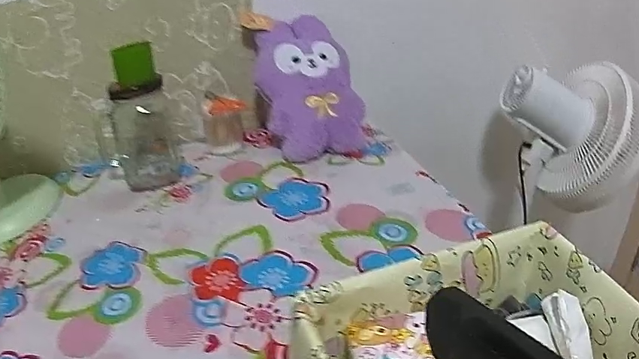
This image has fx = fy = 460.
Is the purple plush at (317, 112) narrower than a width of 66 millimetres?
no
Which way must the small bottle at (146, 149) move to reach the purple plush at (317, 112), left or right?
right
